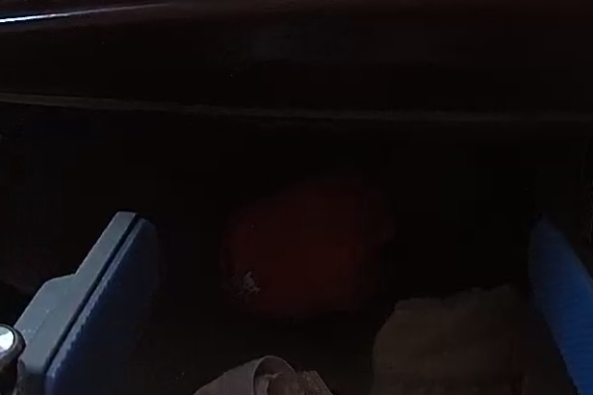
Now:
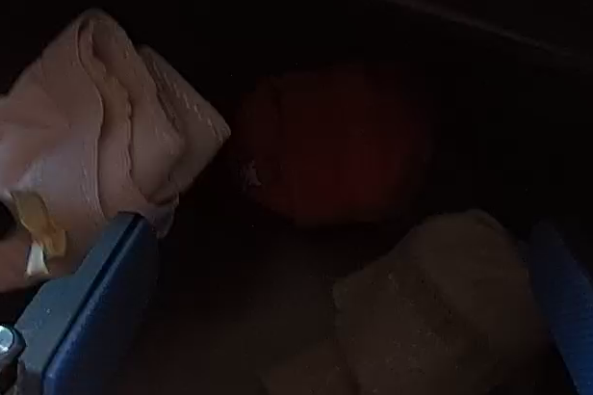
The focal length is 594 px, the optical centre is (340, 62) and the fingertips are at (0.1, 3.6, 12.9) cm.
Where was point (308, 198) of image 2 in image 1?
[287, 300]
